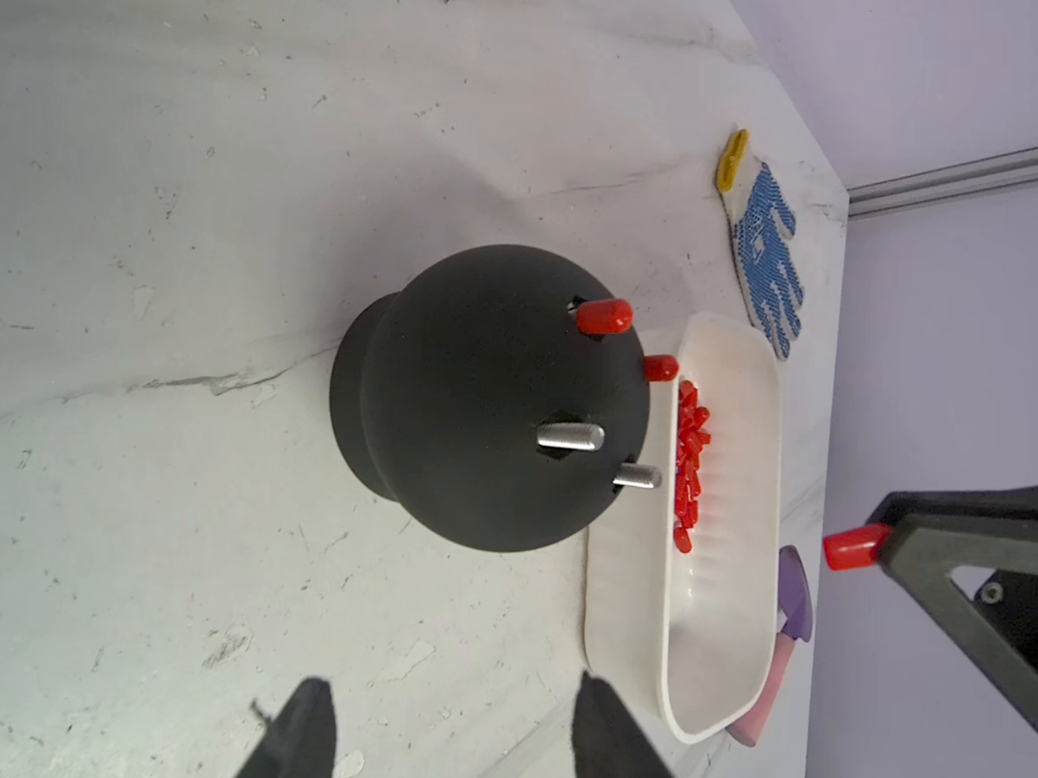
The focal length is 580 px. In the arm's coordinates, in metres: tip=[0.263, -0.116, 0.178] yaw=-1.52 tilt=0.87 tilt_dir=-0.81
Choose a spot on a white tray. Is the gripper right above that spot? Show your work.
White tray: pixel (652, 625)
Spot straight below the gripper: (169, 550)
Error right in the image ≈ 0.238 m
Error up in the image ≈ -0.064 m
Image right, in the arm's axes = (cos(yaw), sin(yaw)) = (cos(-1.52), sin(-1.52)) = (0.051, -0.999)
Image up, in the arm's axes = (-sin(yaw), cos(yaw)) = (0.999, 0.051)
Move = error right × image right + error up × image up = 0.238 × (0.051, -0.999) + (-0.064) × (0.999, 0.051) = (-0.052, -0.241) m
Goal = tip + move = (0.263, -0.116) + (-0.052, -0.241) = (0.211, -0.357) m
Length of the move = √((-0.052)² + (-0.241)²) = 0.247 m
Lined up (within 0.02 m)? 0.247 ≥ 0.02, so no
